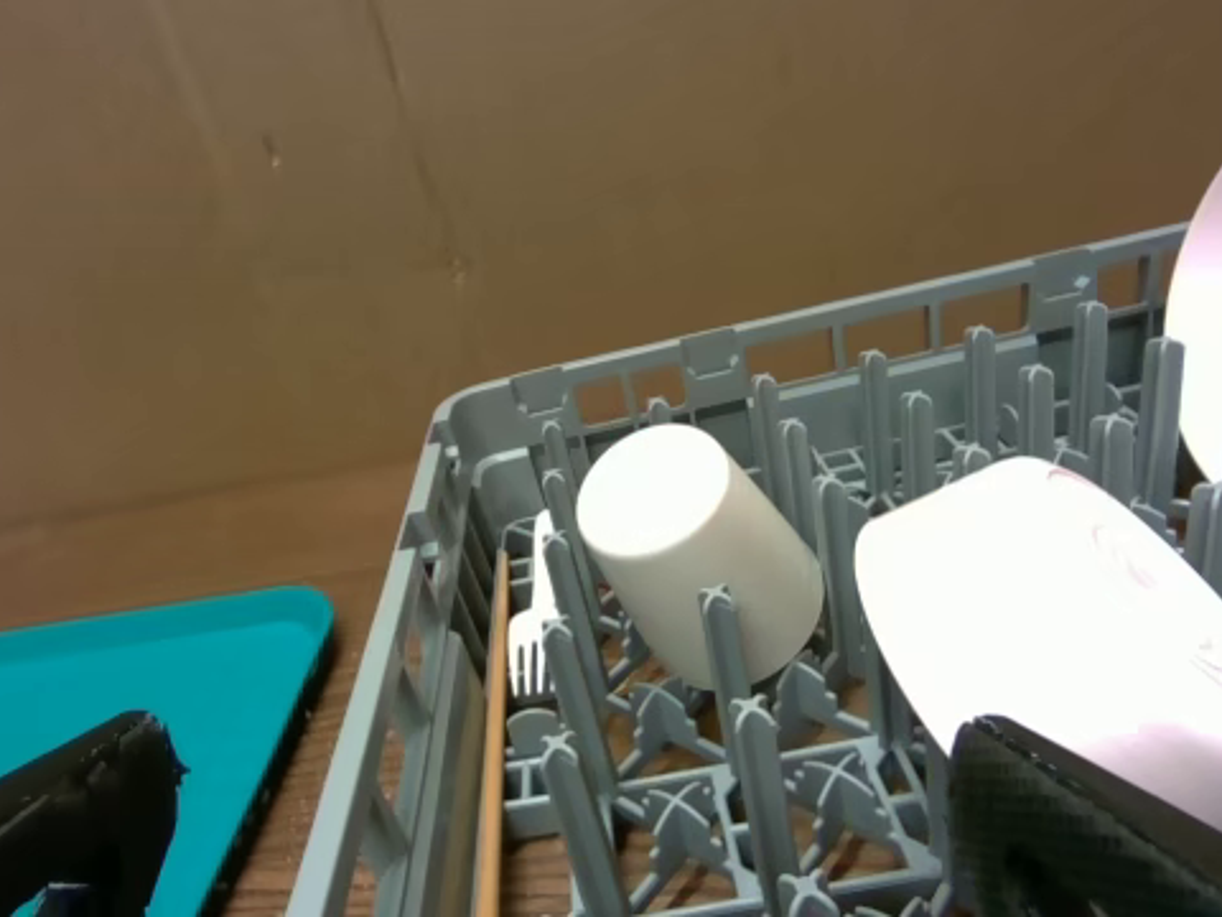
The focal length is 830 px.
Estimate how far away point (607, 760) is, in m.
0.305
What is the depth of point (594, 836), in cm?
24.1
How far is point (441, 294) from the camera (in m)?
0.596
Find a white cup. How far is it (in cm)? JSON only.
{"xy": [683, 531], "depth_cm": 27.5}
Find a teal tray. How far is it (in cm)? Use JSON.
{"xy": [215, 661], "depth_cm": 46.1}
